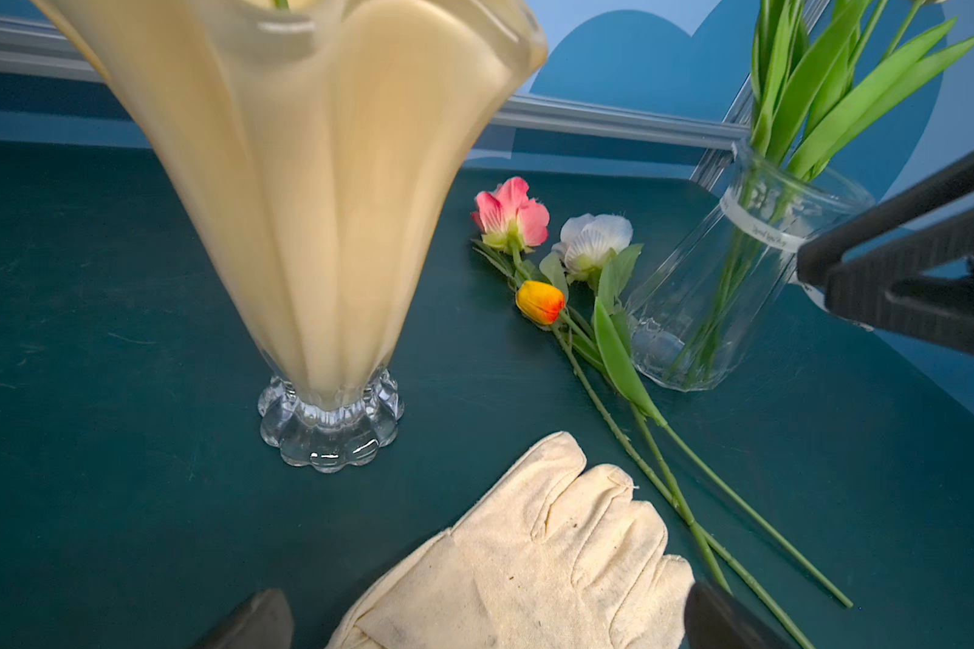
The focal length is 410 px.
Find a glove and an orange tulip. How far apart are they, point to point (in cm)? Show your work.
Glove: pixel (539, 598), depth ≈ 22.9 cm
Orange tulip: pixel (539, 297), depth ≈ 35.9 cm
Gap across the image ≈ 17.5 cm
Depth gap = 35.9 − 22.9 = 13.0 cm
Distance = √(gap across the image² + depth gap²) = √(17.5² + 13.0²) = 21.8 cm
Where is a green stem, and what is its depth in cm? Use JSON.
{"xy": [668, 429], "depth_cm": 32.9}
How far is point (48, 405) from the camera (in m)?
0.231
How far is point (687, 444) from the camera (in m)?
0.332
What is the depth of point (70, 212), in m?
0.320
